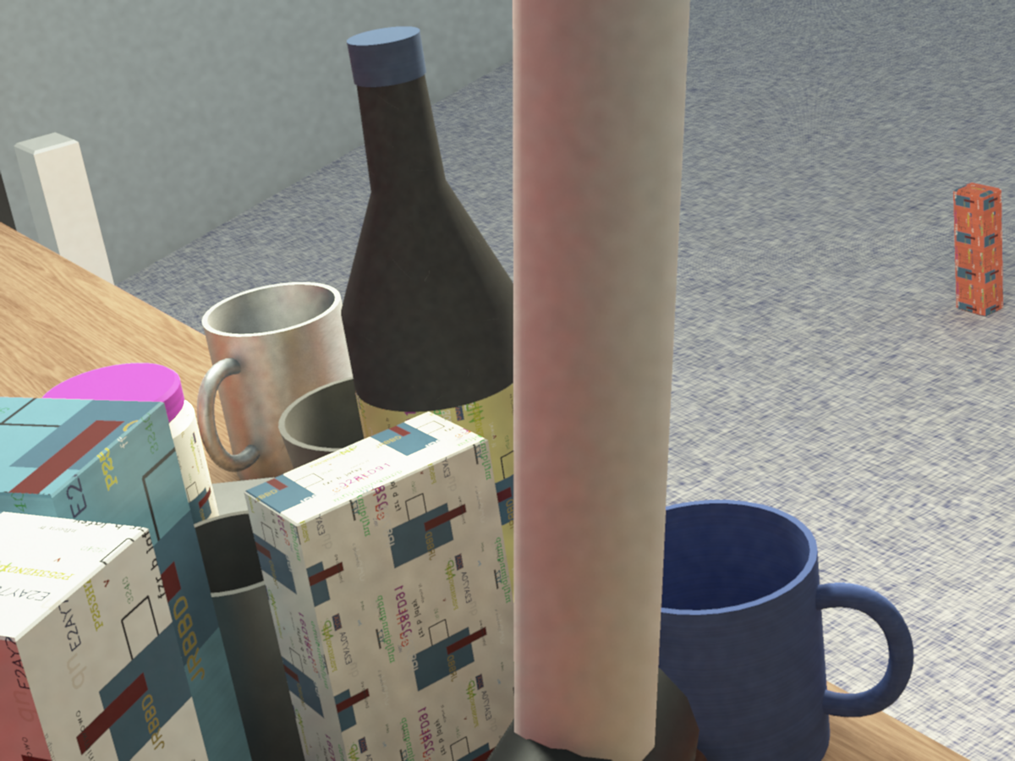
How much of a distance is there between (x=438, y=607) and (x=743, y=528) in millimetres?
147

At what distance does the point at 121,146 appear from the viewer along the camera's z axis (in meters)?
4.033

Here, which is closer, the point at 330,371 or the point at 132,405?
the point at 132,405

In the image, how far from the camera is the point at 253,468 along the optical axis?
97.8cm

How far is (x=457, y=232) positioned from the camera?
679mm

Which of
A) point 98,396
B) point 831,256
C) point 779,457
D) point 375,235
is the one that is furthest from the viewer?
point 831,256

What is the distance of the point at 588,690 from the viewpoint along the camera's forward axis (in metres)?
0.455

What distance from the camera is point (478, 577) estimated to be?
0.645 meters

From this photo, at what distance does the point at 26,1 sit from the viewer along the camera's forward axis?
3.723 metres

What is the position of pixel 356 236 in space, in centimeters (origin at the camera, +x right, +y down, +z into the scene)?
(-38.3, -36.6, 414.5)

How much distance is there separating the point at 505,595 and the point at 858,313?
2705 millimetres

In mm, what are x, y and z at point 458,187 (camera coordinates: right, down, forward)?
(-134, -522, 4412)

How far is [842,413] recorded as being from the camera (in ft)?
9.400

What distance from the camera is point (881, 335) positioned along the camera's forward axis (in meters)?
3.147

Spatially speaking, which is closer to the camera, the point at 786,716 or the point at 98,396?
the point at 786,716

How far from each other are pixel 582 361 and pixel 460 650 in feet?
0.880

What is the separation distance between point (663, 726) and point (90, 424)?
0.227 metres

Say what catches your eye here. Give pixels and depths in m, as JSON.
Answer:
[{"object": "mug", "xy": [266, 369], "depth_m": 0.944}]
